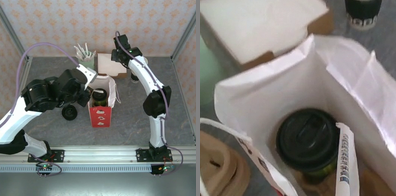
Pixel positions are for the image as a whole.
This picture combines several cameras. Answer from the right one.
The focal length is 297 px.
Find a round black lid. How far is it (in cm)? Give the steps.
Pixel: (305, 136)
Opposite edges: (293, 168), (329, 114)
Size in pixels = √((329 - 293)² + (168 - 114)²) = 65 px
Real size ≈ 8.5 cm
Distance = focal length · real size / size in pixels = 297 · 8.5 / 65 = 38.8 cm
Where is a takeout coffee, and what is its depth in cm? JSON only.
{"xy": [319, 170], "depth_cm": 38.3}
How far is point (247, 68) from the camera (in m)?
0.54
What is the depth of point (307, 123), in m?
0.40
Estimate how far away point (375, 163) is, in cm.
42.9
